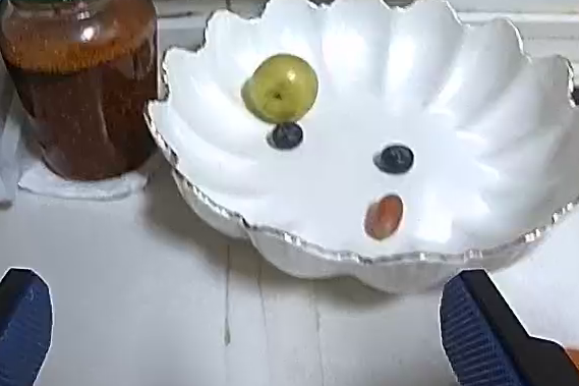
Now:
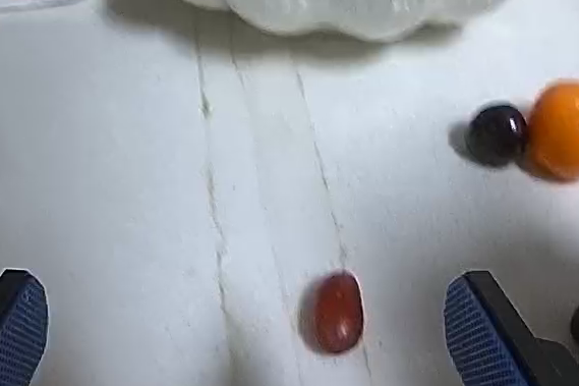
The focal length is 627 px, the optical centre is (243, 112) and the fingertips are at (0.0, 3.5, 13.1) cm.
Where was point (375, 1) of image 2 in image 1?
[391, 270]
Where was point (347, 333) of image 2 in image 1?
out of view
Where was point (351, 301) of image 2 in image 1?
out of view
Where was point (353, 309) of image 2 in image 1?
out of view
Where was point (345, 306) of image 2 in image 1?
out of view
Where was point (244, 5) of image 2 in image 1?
[268, 251]
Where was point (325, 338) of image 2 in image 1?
out of view
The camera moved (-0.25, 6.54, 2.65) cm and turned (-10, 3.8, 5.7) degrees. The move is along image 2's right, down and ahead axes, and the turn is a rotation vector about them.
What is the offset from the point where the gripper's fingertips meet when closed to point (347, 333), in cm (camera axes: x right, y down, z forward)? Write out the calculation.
Match in image 1: out of view, so can't triangulate
Estimated depth ≈ 20.7 cm
Right of the camera ≈ 3.6 cm
Down from the camera ≈ 7.7 cm
From the fingertips = (right, down, depth) - fingertips = (3.6, 7.7, 20.7) - (0.0, 3.5, 13.1) = (3.6, 4.2, 7.6) cm
If I closed now, would that point be between the fingertips? no
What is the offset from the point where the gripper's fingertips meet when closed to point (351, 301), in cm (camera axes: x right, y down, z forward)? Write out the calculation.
Match in image 1: out of view, so can't triangulate
Estimated depth ≈ 21.5 cm
Right of the camera ≈ 3.9 cm
Down from the camera ≈ 6.8 cm
From the fingertips = (right, down, depth) - fingertips = (3.9, 6.8, 21.5) - (0.0, 3.5, 13.1) = (3.9, 3.3, 8.4) cm
If I closed now, would that point be between the fingertips? no
